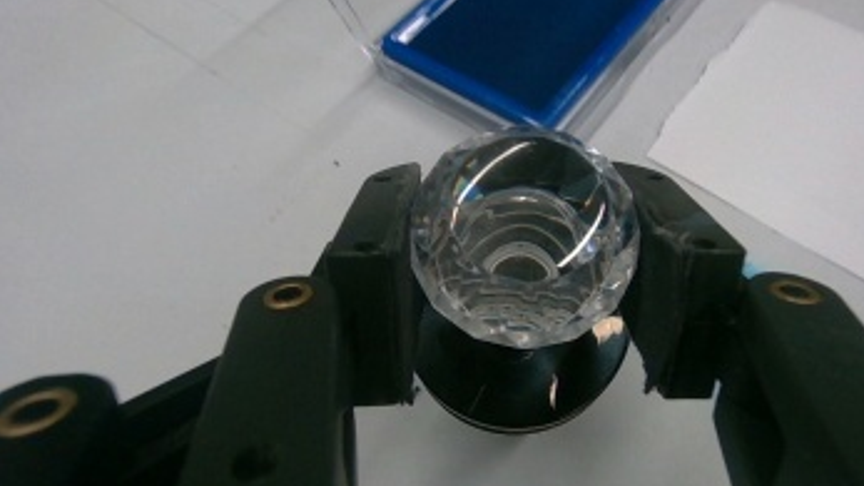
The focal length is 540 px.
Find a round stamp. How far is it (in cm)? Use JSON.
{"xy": [526, 238], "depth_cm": 10.1}
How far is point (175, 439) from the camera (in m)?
0.068
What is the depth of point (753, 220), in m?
0.186
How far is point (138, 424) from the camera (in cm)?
6.7
